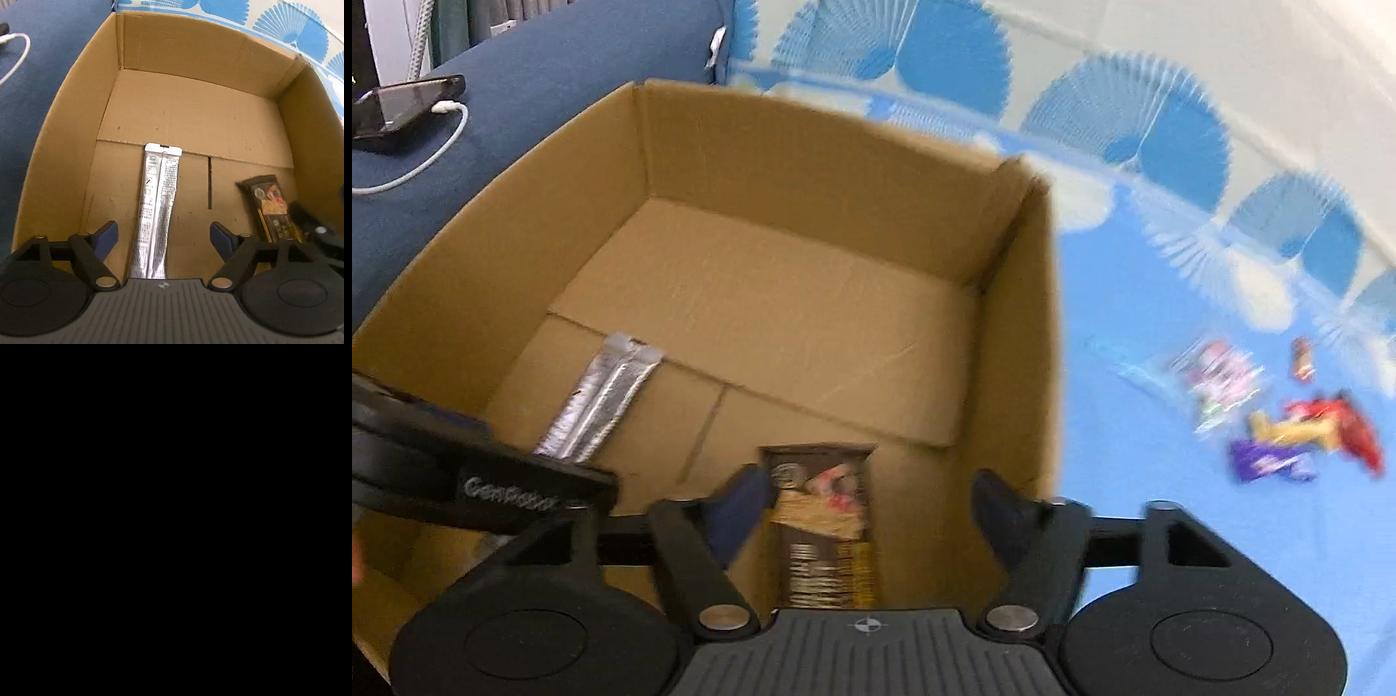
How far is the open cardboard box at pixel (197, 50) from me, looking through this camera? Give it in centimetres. 22.9 centimeters.
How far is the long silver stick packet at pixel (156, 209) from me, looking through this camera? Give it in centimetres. 18.6 centimeters.
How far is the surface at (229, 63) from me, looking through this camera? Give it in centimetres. 24.2 centimeters.
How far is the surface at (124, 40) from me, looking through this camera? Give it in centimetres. 21.4 centimeters.
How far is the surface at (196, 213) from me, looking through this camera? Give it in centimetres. 20.6 centimeters.
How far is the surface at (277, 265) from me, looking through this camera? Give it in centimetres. 6.6 centimeters.
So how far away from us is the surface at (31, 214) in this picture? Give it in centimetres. It's 9.3 centimeters away.
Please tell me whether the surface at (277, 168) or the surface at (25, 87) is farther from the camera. Farther: the surface at (277, 168)
